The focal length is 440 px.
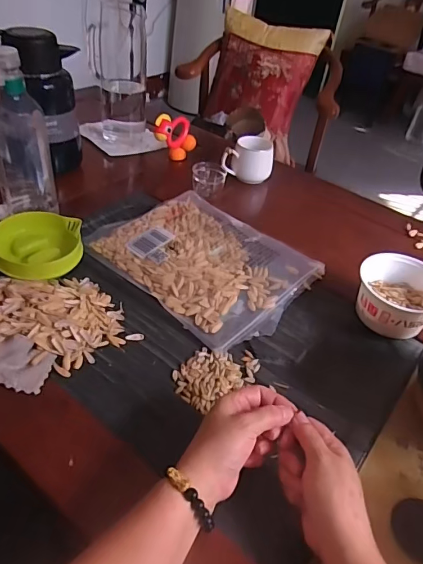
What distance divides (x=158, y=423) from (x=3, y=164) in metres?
0.443

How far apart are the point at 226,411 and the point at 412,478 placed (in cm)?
21.4

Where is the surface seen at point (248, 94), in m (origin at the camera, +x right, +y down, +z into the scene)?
(0.132, -0.673, 1.577)

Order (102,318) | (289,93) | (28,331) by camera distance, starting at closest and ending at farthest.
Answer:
(28,331), (102,318), (289,93)

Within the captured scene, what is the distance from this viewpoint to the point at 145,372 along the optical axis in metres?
0.519

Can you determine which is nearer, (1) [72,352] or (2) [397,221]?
(1) [72,352]

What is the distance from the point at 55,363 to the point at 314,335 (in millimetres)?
333

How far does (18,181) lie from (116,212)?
0.163 m

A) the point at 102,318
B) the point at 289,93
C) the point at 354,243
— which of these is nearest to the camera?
the point at 102,318

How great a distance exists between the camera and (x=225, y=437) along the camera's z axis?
37.5 centimetres

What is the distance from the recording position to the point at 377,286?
0.633 meters

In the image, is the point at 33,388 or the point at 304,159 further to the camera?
the point at 304,159

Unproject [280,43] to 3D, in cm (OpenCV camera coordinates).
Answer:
(23.6, -80.8, 148.8)

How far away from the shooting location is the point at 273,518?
40.9cm

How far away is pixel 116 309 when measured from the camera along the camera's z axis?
59.0 centimetres

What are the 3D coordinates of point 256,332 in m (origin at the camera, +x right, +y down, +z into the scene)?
(0.059, 0.067, 0.574)

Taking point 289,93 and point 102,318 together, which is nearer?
point 102,318

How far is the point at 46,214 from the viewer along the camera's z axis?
0.653 metres

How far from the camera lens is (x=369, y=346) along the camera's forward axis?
0.590m

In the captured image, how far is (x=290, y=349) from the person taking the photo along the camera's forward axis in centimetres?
56.6

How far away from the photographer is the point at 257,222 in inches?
37.31

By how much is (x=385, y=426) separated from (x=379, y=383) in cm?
6.5

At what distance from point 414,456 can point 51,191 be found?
24.66 inches
